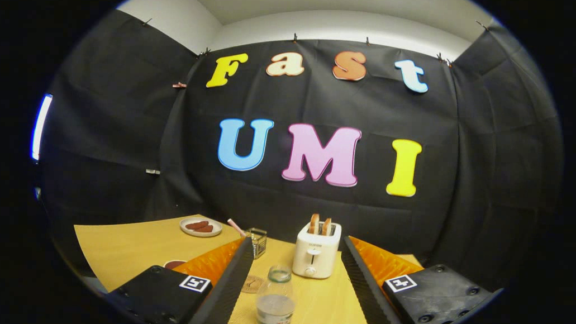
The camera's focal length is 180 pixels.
1. What is the depth value of the white toaster at (317, 251) in m? Format: JSON
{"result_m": 0.437}
2. Report the depth value at the spot at pixel (368, 146). I need it in m. Format: JSON
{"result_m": 0.770}
3. Tell me if the spot at (252, 284) is farther away than the spot at pixel (433, 181). Format: JSON
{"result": false}
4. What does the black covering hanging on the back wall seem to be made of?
Fabric
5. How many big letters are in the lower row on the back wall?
Three
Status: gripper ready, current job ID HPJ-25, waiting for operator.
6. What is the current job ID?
HPJ-25
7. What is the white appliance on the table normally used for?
Toasting bread
8. Give the 3D distance separating the spot at (252, 284) and the white toaster at (317, 251). I need it in m. Format: JSON
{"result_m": 0.207}
